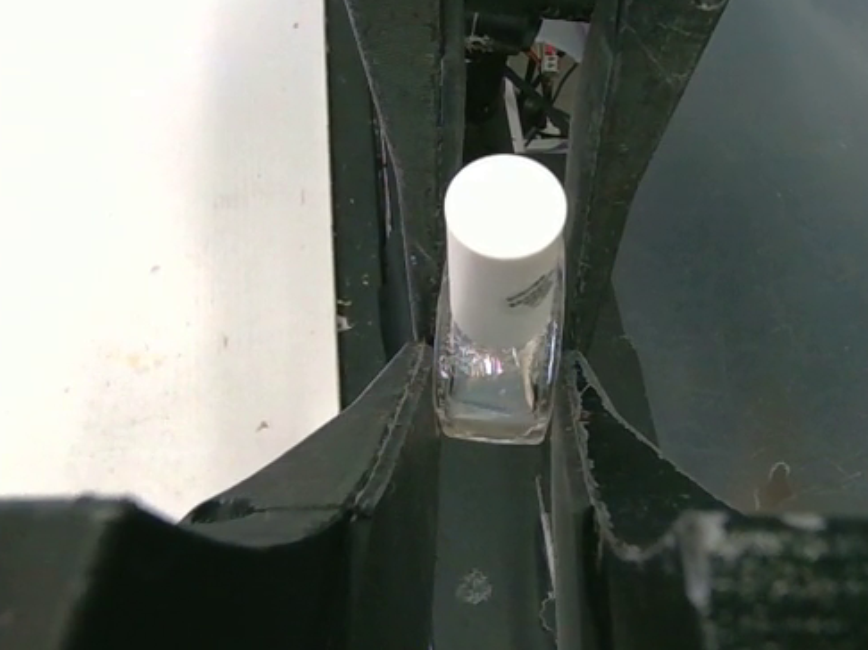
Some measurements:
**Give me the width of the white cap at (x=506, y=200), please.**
1.4 cm

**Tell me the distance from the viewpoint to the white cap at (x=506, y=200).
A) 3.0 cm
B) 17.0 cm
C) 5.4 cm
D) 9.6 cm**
D) 9.6 cm

